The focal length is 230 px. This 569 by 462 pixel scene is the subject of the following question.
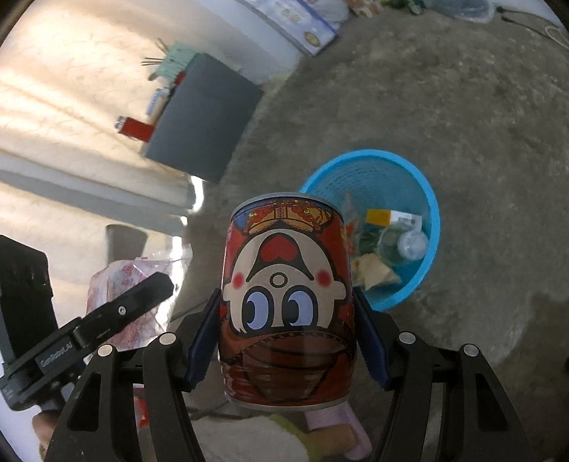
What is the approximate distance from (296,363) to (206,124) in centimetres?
101.9

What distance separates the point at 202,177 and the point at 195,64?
526mm

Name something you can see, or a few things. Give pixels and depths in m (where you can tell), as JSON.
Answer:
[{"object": "yellow-white box", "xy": [379, 216]}, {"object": "red cartoon milk can", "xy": [285, 301], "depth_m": 0.090}, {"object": "clear bottle", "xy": [404, 246]}]

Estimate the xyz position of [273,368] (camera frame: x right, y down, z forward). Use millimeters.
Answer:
(-5, 54, 78)

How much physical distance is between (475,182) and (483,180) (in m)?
0.02

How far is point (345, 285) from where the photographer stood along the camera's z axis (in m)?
0.10

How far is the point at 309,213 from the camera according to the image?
0.11m

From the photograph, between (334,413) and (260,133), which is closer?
(334,413)

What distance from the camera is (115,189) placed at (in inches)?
33.77

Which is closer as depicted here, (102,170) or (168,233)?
(102,170)

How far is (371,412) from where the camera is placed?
14.85 inches

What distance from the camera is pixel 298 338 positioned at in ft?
0.27

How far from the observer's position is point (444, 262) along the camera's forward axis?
0.38 m

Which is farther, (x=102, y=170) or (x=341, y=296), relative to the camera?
(x=102, y=170)

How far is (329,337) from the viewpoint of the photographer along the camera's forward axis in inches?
3.35

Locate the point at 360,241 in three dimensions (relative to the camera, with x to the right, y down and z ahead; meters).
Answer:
(0.128, 0.017, 0.372)

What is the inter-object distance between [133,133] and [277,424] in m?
1.09

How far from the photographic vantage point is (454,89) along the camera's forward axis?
0.40 metres
